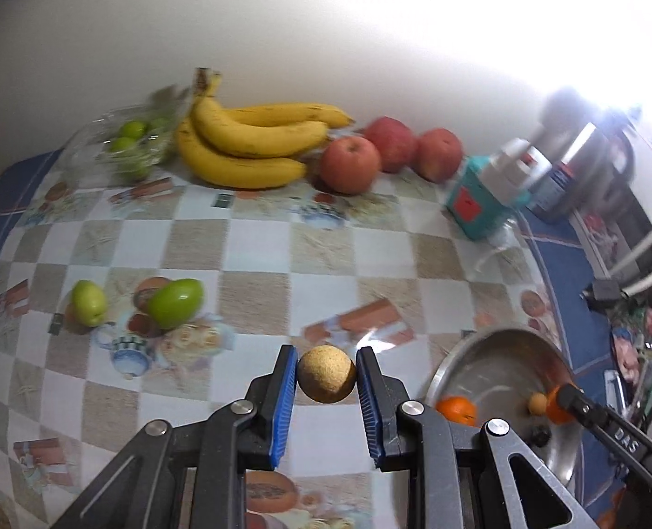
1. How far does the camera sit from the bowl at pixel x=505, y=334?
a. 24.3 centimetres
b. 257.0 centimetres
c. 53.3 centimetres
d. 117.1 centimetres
a
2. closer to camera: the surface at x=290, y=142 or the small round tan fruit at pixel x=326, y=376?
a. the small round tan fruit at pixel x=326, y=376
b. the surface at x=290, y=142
a
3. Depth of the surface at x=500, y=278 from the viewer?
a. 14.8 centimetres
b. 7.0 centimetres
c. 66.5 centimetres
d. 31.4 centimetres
d
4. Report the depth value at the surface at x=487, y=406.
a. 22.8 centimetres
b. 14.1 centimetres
a
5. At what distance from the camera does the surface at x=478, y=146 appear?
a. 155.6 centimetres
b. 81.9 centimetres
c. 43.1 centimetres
c
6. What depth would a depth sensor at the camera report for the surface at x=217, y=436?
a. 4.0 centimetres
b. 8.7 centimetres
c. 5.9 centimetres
c
